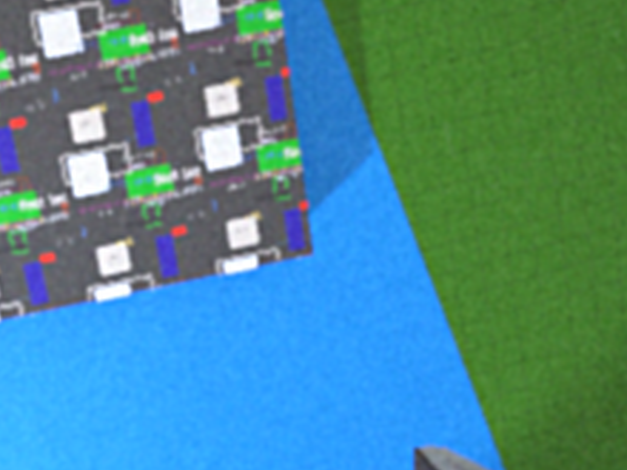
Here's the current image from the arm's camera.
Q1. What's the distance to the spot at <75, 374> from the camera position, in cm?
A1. 38.6 cm.

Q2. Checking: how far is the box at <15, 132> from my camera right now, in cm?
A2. Depth: 31.9 cm.

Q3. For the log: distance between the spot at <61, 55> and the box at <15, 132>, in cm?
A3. Around 3.6 cm.

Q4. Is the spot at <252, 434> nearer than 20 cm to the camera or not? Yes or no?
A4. no

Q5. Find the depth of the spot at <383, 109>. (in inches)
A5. Its depth is about 16.2 in.

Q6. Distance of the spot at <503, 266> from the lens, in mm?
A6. Approximately 449 mm.

